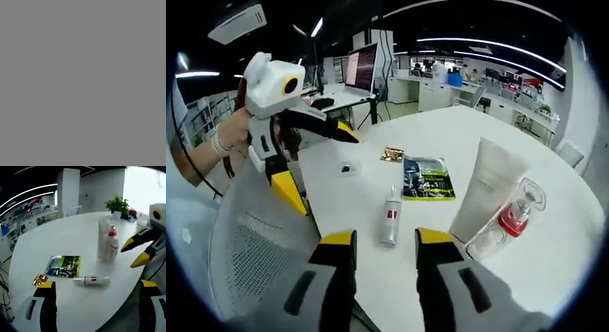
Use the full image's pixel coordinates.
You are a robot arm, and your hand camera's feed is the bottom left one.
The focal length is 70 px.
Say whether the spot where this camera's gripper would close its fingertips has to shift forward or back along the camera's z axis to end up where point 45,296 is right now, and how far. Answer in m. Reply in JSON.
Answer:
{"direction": "back", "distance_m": 0.056}

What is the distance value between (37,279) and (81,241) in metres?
0.335

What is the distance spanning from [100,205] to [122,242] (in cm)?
271.2

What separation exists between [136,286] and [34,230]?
108.2 centimetres

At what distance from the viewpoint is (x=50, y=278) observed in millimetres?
261

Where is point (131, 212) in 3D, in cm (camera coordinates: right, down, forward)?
(90.5, -72.7, 107.3)

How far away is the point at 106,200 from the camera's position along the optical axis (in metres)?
2.213

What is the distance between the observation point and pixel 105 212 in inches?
54.07

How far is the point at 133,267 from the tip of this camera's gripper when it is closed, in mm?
93

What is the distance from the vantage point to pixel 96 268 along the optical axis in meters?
0.289

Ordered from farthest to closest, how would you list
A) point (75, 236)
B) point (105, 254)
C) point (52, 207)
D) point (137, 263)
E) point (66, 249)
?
point (52, 207)
point (75, 236)
point (66, 249)
point (105, 254)
point (137, 263)

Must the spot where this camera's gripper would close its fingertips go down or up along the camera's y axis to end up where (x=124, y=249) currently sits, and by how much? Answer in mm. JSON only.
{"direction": "up", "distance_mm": 52}

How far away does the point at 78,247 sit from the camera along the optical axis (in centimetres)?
41.1

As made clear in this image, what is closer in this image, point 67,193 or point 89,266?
point 89,266

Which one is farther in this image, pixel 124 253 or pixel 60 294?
pixel 124 253

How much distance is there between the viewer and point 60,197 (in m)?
2.156

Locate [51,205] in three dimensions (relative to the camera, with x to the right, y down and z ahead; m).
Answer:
(-2.254, -2.972, 4.047)

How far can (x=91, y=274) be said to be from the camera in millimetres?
268

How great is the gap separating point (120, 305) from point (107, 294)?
0.201 ft

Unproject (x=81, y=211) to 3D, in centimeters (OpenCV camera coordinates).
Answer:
(-15.3, -185.2, 326.8)

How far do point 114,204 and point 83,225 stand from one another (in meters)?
0.601

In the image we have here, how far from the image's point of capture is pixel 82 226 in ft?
2.227

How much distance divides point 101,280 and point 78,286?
84 mm

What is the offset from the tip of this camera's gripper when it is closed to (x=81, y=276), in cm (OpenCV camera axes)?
(-2.6, 4.2, 12.3)

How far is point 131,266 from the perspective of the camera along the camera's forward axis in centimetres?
13.4

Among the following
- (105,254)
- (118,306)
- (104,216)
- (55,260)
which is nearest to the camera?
(118,306)
